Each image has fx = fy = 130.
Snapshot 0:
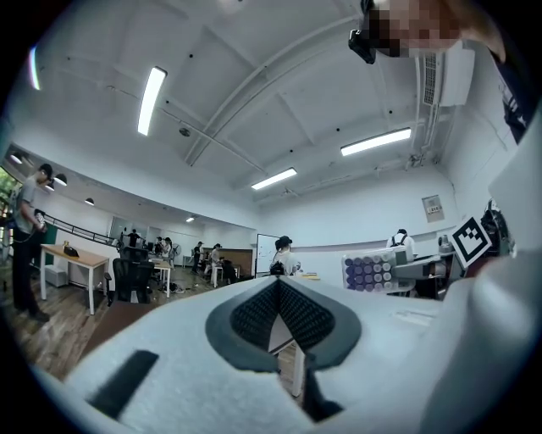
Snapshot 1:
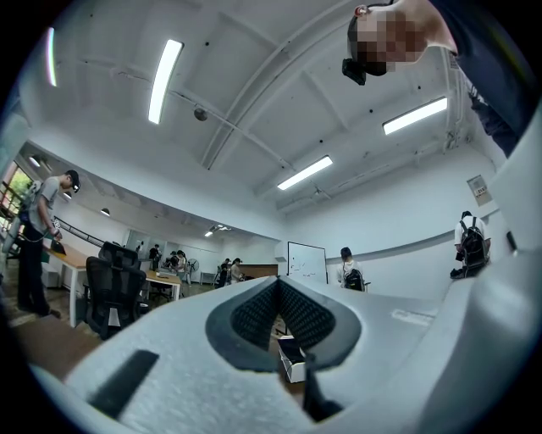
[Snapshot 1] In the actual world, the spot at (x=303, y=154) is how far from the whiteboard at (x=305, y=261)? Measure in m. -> 2.19 metres
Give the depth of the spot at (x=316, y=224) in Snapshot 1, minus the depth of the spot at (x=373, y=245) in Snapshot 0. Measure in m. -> 0.95 metres
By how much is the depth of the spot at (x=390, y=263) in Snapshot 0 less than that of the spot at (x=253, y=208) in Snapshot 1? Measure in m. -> 3.31 metres
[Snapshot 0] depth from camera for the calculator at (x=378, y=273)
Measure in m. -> 0.19 metres
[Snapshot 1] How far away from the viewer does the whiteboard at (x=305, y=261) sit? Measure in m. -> 2.38 metres
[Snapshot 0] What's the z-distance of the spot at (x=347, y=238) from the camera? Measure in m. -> 2.76 metres
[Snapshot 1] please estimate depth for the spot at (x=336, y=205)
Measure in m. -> 3.06 metres
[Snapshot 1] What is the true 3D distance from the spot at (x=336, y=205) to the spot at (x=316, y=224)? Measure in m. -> 0.72 metres
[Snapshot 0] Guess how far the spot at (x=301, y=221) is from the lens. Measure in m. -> 3.62 metres
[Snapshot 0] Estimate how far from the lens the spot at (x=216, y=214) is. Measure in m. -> 3.40 metres
